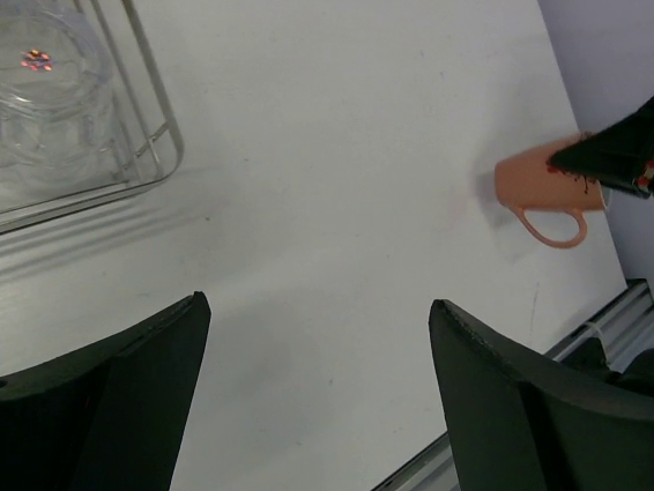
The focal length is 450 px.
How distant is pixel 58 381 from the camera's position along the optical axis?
0.257ft

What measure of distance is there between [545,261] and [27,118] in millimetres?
582

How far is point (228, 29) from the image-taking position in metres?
0.406

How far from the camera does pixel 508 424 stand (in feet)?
0.265

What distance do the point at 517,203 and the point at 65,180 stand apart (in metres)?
0.430

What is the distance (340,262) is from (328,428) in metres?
0.149

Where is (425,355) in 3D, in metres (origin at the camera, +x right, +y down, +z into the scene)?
(0.103, 0.114, 0.466)

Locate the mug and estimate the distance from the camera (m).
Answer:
(540, 185), 0.460 m

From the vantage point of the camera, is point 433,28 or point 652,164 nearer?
point 652,164

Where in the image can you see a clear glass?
[39,89]

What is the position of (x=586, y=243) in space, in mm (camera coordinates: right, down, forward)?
(382, -3, 654)

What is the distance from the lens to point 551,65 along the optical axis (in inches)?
26.60

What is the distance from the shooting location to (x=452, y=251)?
507 mm

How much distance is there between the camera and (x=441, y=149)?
52.3 cm

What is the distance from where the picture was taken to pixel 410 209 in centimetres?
48.4

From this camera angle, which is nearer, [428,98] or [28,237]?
[28,237]

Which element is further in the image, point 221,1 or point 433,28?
point 433,28

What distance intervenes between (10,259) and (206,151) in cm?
16.0

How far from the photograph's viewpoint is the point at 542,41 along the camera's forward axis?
0.672 metres
